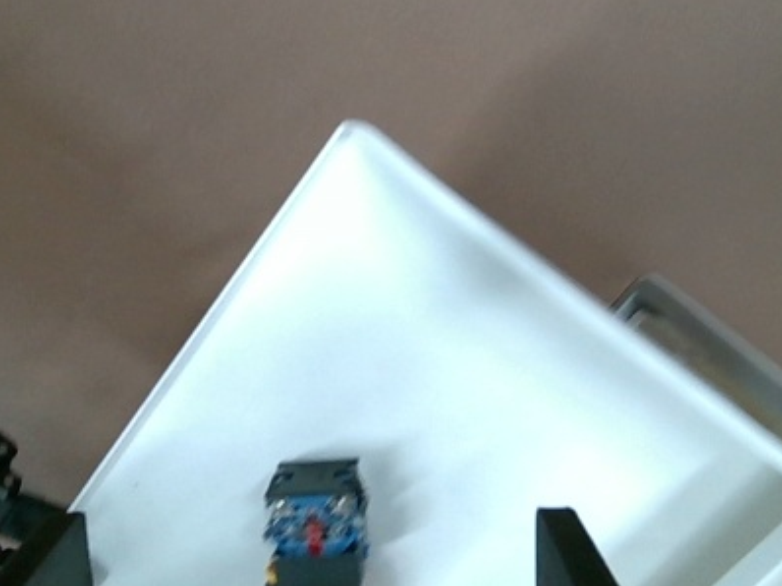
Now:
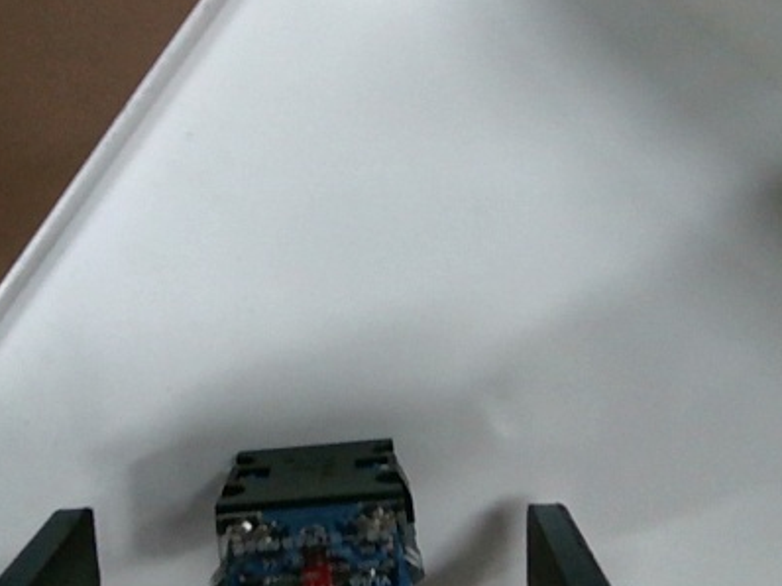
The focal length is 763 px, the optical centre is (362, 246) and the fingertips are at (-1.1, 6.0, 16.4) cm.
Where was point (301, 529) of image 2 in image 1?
[306, 506]
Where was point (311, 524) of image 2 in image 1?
[310, 503]
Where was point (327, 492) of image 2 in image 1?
[318, 489]
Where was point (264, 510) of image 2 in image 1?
[288, 496]
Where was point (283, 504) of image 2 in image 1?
[298, 494]
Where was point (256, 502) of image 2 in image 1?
[285, 492]
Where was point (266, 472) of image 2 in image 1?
[290, 476]
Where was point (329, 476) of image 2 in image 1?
[320, 480]
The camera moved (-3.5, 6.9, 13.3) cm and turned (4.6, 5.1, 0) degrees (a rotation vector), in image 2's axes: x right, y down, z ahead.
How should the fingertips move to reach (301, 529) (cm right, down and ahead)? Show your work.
Same point in image 1: (306, 506)
Lens distortion: small
Corrected for the turn = (306, 506) rotated by (-4.6, -5.1, 0) degrees = (234, 580)
Disparity in x = 234 − 301 = -67 px
Pixels from centre = 234 − 362 = -128 px
Depth = (focal length × move right − pixels from centre × move ahead) ÷ disparity = (763 × (-3.5) − (-128) × 13.3) ÷ (-67) = (-2670.5 − (-1702.4)) ÷ (-67) = -968.1 ÷ (-67) = 14.4 cm
Right of the camera = (x − centre x) × depth ÷ focal length = (301 − 362) × 14.4 ÷ 763 = -1.2 cm
Down from the camera = (y − centre y) × depth ÷ focal length = (529 − 246) × 14.4 ÷ 763 = 5.3 cm
From the fingertips = (right, down, depth) − fingertips = (-1.2, 5.3, 14.4) − (-1.1, 6.0, 16.4) = (-0.1, -0.7, -2.0) cm
Between the fingers? yes
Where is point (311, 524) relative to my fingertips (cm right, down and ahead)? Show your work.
Same point in image 1: (310, 503)
Lens distortion: small
Corrected for the turn = (310, 503) rotated by (-4.6, -5.1, 0) degrees = (238, 576)
Disparity in x = 238 − 311 = -73 px
Pixels from centre = 238 − 362 = -124 px
Depth = (focal length × move right − pixels from centre × move ahead) ÷ disparity = (763 × (-3.5) − (-124) × 13.3) ÷ (-73) = (-2670.5 − (-1649.2)) ÷ (-73) = -1021.3 ÷ (-73) = 14.0 cm
Right of the camera = (x − centre x) × depth ÷ focal length = (311 − 362) × 14.0 ÷ 763 = -0.9 cm
Down from the camera = (y − centre y) × depth ÷ focal length = (524 − 246) × 14.0 ÷ 763 = 5.1 cm
From the fingertips = (right, down, depth) − fingertips = (-0.9, 5.1, 14.0) − (-1.1, 6.0, 16.4) = (0.2, -0.9, -2.4) cm
Between the fingers? maybe
